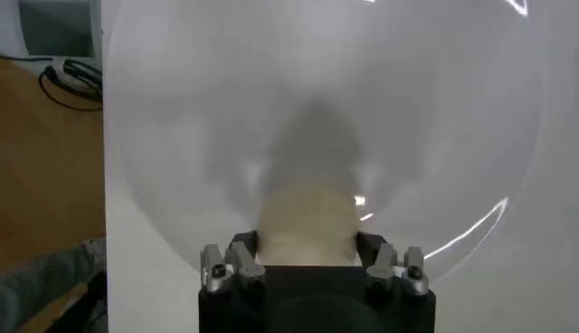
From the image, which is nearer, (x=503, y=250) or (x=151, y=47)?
(x=151, y=47)

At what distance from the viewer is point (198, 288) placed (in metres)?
0.26

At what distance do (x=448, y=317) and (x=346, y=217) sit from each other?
0.467 feet

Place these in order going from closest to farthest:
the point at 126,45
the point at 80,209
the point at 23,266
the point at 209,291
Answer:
the point at 209,291
the point at 126,45
the point at 23,266
the point at 80,209

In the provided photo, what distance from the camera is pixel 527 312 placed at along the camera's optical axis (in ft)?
0.88

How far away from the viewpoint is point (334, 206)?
0.23 meters

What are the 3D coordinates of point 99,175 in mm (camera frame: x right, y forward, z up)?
(-654, 1010, -17)

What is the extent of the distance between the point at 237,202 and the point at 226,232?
27mm

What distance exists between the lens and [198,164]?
0.25 m

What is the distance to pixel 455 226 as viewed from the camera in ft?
0.81

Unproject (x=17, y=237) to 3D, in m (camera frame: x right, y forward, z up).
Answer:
(-0.957, 1.035, -0.234)

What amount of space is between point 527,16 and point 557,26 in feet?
0.15

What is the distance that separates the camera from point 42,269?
2.543 ft

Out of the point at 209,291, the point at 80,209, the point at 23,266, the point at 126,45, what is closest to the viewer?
the point at 209,291

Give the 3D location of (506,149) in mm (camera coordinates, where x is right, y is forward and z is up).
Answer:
(169, 236, 16)

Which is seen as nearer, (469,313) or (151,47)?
(151,47)

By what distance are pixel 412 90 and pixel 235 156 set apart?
0.503 ft

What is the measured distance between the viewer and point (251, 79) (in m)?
0.24

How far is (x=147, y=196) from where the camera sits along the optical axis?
0.790 feet

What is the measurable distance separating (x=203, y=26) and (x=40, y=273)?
873mm

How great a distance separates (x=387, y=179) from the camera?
0.25m

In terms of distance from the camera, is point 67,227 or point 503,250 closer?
point 503,250

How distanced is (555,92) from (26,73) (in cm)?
132.6
